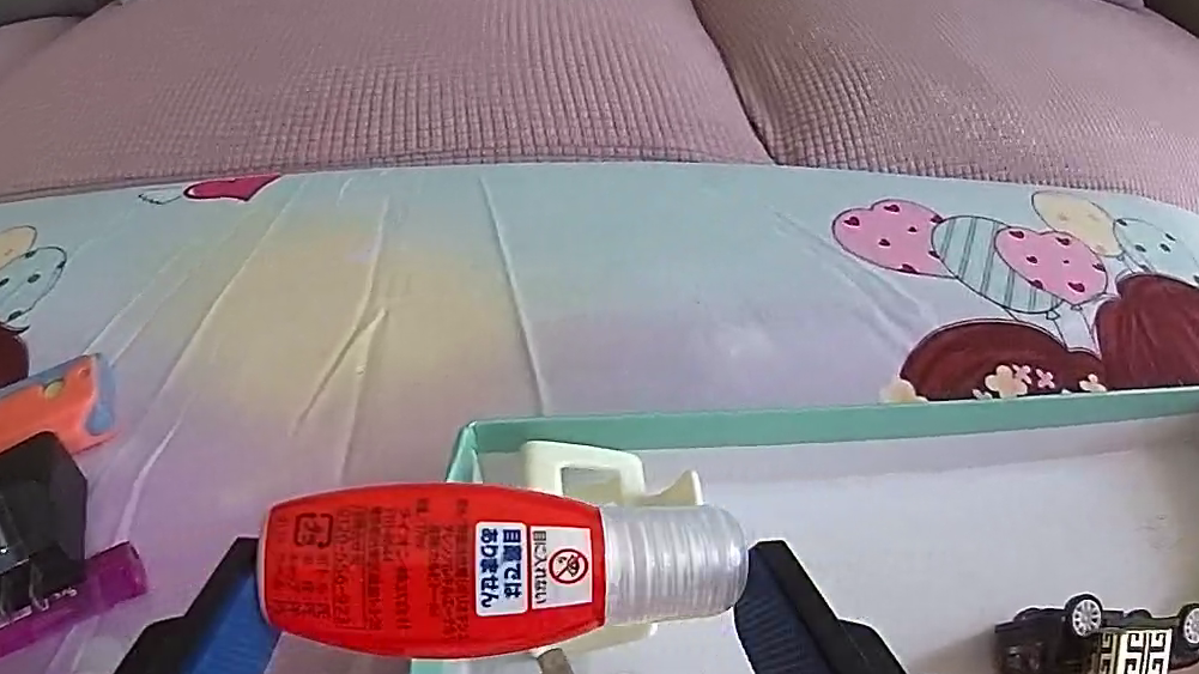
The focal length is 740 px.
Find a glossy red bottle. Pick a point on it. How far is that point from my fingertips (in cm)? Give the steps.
Where the fingertips would meet: at (507, 554), depth ≈ 12.9 cm
Glossy red bottle: at (430, 572), depth ≈ 10.2 cm
Forward = object depth − fingertip depth = 10.2 − 12.9 = -2.7 cm
Right of the fingertips ≈ -1.1 cm
Down from the fingertips ≈ -0.5 cm
Total distance = √(forward² + right² + down²) = √((-2.7)² + (-1.1)² + (-0.5)²) = 3.0 cm
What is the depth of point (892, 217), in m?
0.305
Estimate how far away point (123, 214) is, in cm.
36.0
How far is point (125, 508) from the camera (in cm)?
22.9
